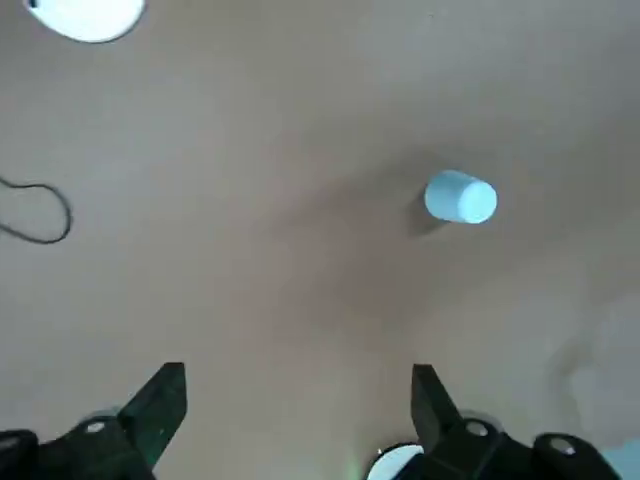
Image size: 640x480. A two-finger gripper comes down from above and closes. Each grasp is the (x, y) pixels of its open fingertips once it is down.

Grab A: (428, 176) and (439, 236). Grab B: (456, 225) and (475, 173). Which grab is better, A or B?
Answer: B

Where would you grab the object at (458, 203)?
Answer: [[452, 227], [471, 169]]

